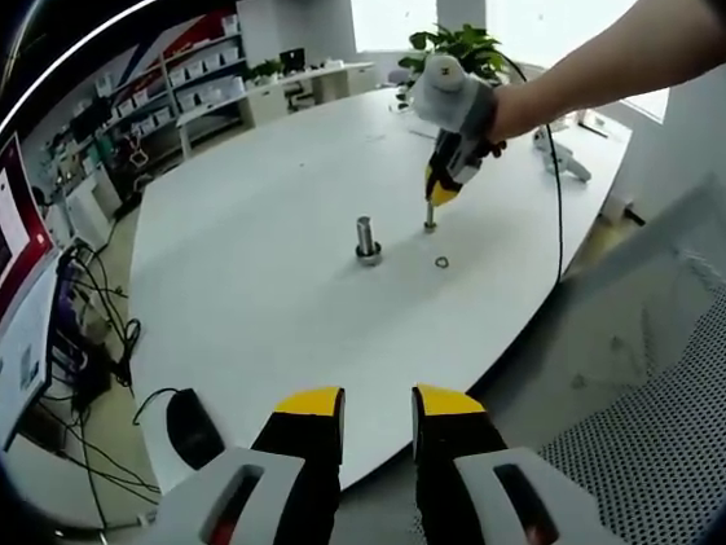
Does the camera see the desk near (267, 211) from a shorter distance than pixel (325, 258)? no
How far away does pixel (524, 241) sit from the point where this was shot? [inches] about 14.8 inches
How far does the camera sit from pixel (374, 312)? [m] about 0.330 meters
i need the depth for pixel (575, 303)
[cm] about 28.9 centimeters
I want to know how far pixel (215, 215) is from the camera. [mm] about 540 millimeters
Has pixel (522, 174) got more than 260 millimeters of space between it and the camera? yes
